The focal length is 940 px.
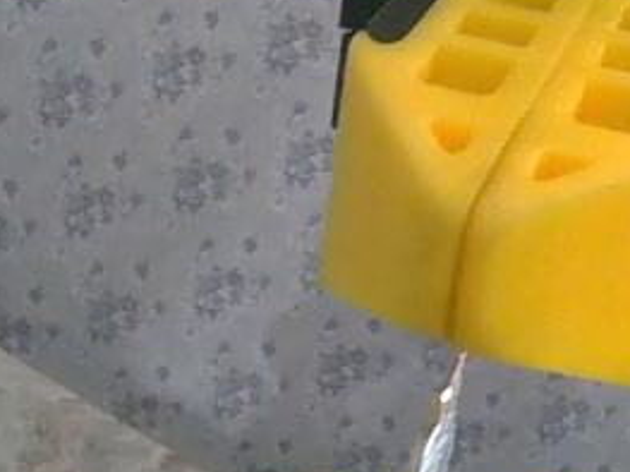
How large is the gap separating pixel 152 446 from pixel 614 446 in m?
0.369

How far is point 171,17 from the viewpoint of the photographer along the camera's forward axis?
690 millimetres

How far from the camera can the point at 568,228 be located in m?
0.092

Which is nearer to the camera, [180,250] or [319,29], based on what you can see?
[319,29]

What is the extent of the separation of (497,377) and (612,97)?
2.189 feet

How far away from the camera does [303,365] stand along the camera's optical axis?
30.03 inches

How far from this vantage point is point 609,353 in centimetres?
10.0

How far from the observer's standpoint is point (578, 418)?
29.85 inches

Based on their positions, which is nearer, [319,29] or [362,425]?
[319,29]

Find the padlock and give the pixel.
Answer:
(434,458)

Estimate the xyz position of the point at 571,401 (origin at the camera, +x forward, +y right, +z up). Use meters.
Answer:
(0.754, 0.209, -0.135)

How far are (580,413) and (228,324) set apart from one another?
0.964ft

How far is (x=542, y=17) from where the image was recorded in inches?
4.73

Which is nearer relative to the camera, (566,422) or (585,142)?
(585,142)

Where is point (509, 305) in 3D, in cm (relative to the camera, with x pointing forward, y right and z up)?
(9.3, 1.9, -0.7)

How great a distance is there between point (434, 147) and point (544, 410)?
0.699 meters

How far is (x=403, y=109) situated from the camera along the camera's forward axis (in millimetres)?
104

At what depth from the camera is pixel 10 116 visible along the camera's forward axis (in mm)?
722
